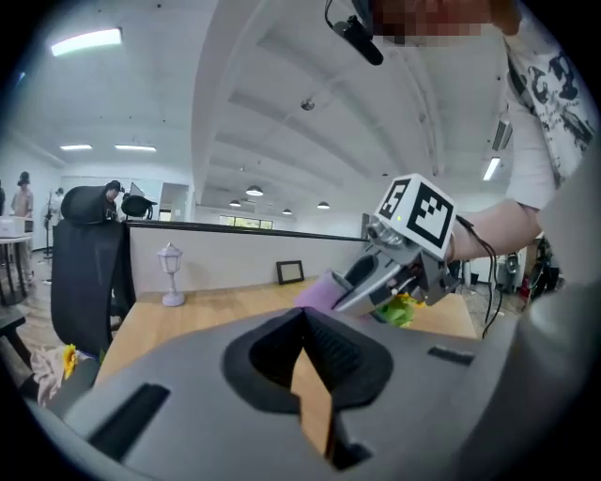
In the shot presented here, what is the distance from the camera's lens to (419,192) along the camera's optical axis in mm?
110

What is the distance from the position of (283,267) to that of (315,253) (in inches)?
9.55

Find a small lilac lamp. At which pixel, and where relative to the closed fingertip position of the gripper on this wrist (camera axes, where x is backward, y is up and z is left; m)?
[172,274], offset (-0.232, -0.063, 0.409)

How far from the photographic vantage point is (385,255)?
0.535 ft

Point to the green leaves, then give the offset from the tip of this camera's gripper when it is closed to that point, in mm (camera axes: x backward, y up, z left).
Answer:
(400,310), offset (-106, -84, -178)

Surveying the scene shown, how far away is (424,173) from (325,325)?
5967 mm

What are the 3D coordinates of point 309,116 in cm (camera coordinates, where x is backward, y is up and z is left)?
(-258.8, 273.2, -18.6)

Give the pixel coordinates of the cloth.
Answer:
[318,289]

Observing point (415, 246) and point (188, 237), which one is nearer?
point (415, 246)

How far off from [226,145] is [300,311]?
15.622ft

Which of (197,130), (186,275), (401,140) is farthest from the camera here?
(401,140)

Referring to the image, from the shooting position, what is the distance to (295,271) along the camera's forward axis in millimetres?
736

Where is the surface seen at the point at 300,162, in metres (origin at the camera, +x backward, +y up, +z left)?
(-4.556, 2.587, 0.038)

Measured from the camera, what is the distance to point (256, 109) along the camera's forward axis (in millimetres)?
2381

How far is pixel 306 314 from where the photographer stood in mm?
100

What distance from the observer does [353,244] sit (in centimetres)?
114.7

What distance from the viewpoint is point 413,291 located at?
14.4 cm

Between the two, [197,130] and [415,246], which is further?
[197,130]

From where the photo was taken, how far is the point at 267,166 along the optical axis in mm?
4666

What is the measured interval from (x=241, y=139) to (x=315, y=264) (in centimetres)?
420.4
